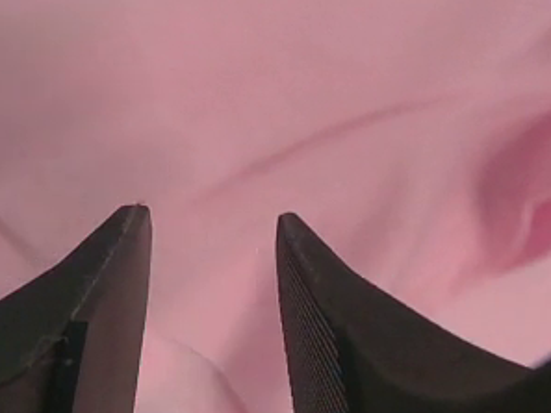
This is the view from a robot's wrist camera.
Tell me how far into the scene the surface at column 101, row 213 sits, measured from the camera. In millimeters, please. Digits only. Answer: 207
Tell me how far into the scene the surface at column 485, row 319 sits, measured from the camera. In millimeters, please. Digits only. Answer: 288
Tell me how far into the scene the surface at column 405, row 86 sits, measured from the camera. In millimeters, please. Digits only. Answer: 229
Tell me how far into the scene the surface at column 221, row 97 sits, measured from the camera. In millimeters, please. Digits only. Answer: 206
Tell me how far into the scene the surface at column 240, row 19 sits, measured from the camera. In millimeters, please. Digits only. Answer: 198
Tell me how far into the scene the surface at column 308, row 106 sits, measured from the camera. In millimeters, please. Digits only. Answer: 218
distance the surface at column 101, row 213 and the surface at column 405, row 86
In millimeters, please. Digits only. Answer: 101
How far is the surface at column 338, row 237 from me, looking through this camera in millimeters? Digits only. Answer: 244
